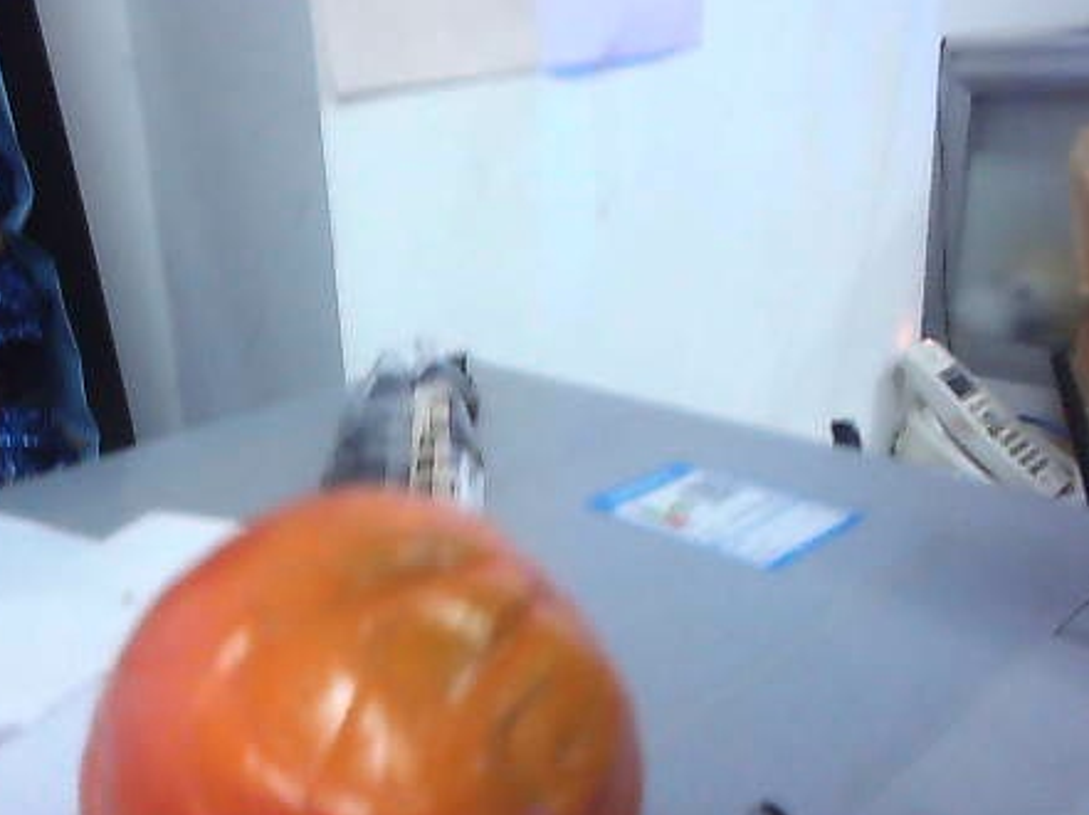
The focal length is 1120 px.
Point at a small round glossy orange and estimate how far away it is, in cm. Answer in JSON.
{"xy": [361, 752], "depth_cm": 12.5}
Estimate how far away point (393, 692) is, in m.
0.129
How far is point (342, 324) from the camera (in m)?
0.570
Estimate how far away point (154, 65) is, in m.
0.658
